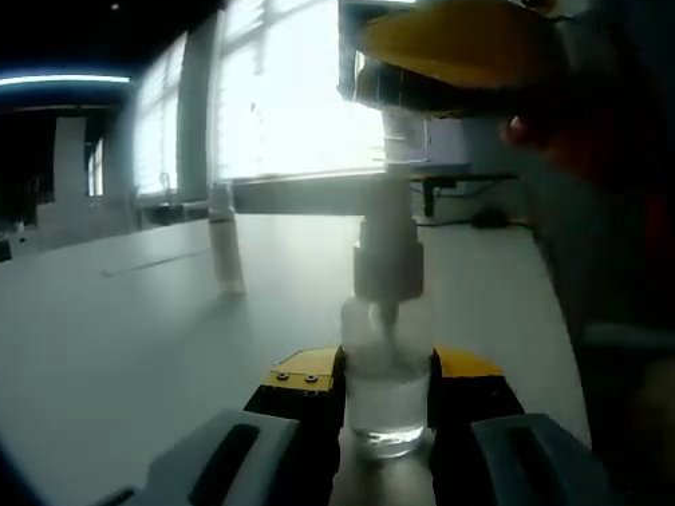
How far does the camera sit from pixel (342, 107)? 1.40 meters
Which is nearer in depth, pixel (233, 127) or pixel (295, 395)? pixel (295, 395)
Who's closer to the camera, pixel (257, 155) or pixel (389, 416)? pixel (389, 416)
how far apart pixel (342, 107) and pixel (389, 416) 1.55 meters
Give the 3D distance separating pixel (243, 125) and pixel (331, 382). 2.11 meters
Report the depth value at pixel (331, 382). 0.09 meters
